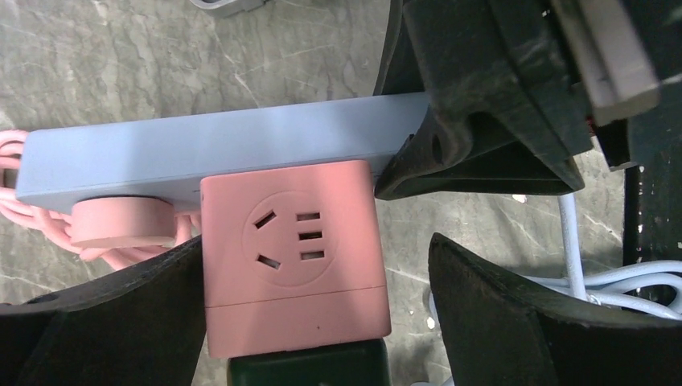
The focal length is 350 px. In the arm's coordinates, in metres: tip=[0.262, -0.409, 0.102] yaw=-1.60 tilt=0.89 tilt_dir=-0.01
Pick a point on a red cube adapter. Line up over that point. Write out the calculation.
Red cube adapter: pixel (297, 295)
Where the gripper would land: (325, 235)
Error right in the image ~ -0.007 m
Error up in the image ~ -0.014 m
Image right, in the arm's axes = (cos(yaw), sin(yaw)) = (cos(-1.60), sin(-1.60)) = (-0.029, -1.000)
Image up, in the arm's axes = (-sin(yaw), cos(yaw)) = (1.000, -0.029)
Move = error right * image right + error up * image up = -0.007 * (-0.029, -1.000) + (-0.014) * (1.000, -0.029) = (-0.014, 0.007) m
Goal = tip + move = (0.262, -0.409) + (-0.014, 0.007) = (0.248, -0.402) m
Length of the move = sqrt((-0.014)**2 + 0.007**2) = 0.016 m
Already lined up (within 0.02 m)? 0.016 < 0.02, so yes
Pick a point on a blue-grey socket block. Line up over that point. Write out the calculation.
Blue-grey socket block: pixel (149, 157)
Where the gripper would land: (325, 235)
Error right in the image ~ -0.063 m
Error up in the image ~ 0.030 m
Image right, in the arm's axes = (cos(yaw), sin(yaw)) = (cos(-1.60), sin(-1.60)) = (-0.029, -1.000)
Image up, in the arm's axes = (-sin(yaw), cos(yaw)) = (1.000, -0.029)
Move = error right * image right + error up * image up = -0.063 * (-0.029, -1.000) + 0.030 * (1.000, -0.029) = (0.032, 0.062) m
Goal = tip + move = (0.262, -0.409) + (0.032, 0.062) = (0.294, -0.347) m
Length of the move = sqrt(0.032**2 + 0.062**2) = 0.070 m
Already lined up (within 0.02 m)? 0.070 >= 0.02, so no
